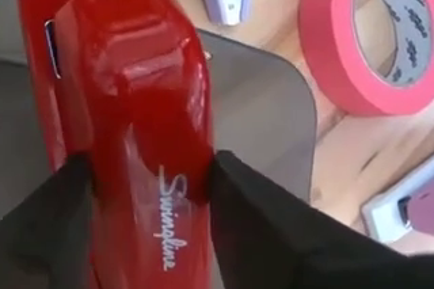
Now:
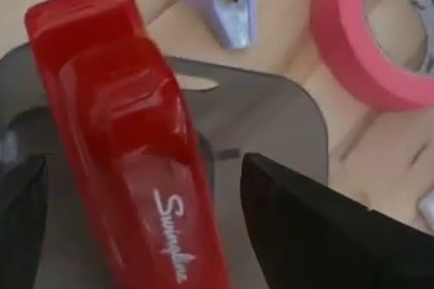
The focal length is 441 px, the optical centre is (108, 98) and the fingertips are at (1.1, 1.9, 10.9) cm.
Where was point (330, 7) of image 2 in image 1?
out of view
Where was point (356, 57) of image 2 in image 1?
[337, 54]
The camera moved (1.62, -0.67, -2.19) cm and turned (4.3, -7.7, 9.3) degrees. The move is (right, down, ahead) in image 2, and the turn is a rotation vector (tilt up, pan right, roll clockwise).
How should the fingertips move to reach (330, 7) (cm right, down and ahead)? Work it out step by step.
Match in image 1: out of view, so can't triangulate
Estimated depth ~ 27.5 cm
Right of the camera ~ 14.0 cm
Down from the camera ~ -5.7 cm
Offset = (right, down, depth) - fingertips = (14.0, -5.7, 27.5) - (1.1, 1.9, 10.9) = (12.9, -7.6, 16.6) cm
Between the fingers? no
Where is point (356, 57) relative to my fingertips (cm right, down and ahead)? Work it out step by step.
Match in image 1: (337, 54)
Lens distortion: small
With the camera's turn undone = (337, 54) rotated by (-4.3, 7.7, -9.3) degrees = (407, 41)
Shift in x = 407 - 356 = 51 px
Pixels from centre = 407 - 108 = 299 px
Depth = (focal length * move right - pixels from centre * move ahead) / shift = (441 * 1.62 - 299 * (-2.19)) / 51 = (714.42 - (-654.81)) / 51 = 1369.23 / 51 = 26.8 cm
Right of the camera ~ 15.2 cm
Down from the camera ~ -2.5 cm
Offset = (right, down, depth) - fingertips = (15.2, -2.5, 26.8) - (1.1, 1.9, 10.9) = (14.1, -4.4, 15.9) cm
Between the fingers? no
